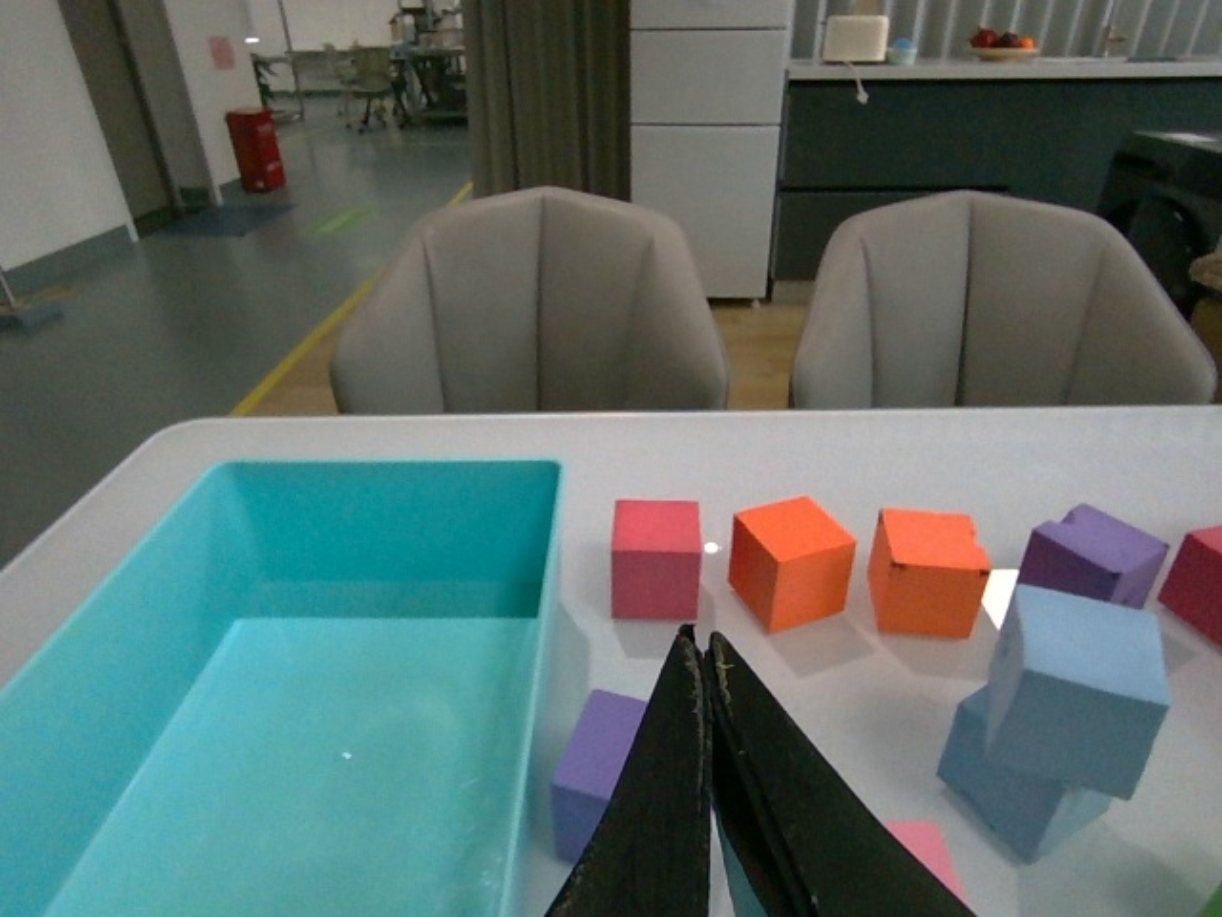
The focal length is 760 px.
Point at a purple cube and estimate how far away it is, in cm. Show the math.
Pixel: (583, 782)
Opposite edges: (556, 843), (623, 695)
Apparent size = √((623 - 556)² + (843 - 695)²) = 162 px
Actual size ≈ 7.4 cm
Distance = focal length × actual size / apparent size = 760 × 7.4 / 162 = 34.7 cm
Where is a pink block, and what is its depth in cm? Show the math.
Pixel: (655, 539)
Opposite edges: (656, 501), (656, 618)
Apparent size = 618 - 501 = 117 px
Actual size ≈ 7.8 cm
Distance = focal length × actual size / apparent size = 760 × 7.8 / 117 = 50.7 cm
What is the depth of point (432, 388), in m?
0.96
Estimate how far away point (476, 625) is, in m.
0.51
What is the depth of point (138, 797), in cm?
40.2
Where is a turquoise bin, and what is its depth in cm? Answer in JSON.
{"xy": [277, 721], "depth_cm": 44.6}
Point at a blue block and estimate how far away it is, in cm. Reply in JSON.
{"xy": [1033, 812], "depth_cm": 35.2}
